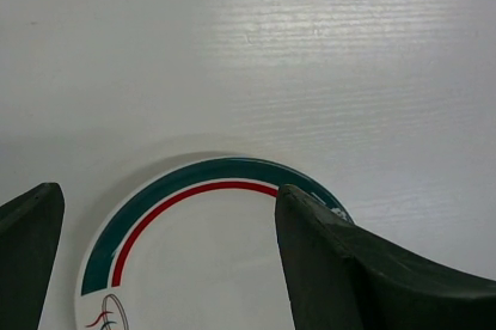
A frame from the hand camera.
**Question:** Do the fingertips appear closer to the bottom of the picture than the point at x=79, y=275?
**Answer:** no

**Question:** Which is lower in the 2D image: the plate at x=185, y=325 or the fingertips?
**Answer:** the plate at x=185, y=325

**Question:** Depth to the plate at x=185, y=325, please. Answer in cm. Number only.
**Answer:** 33

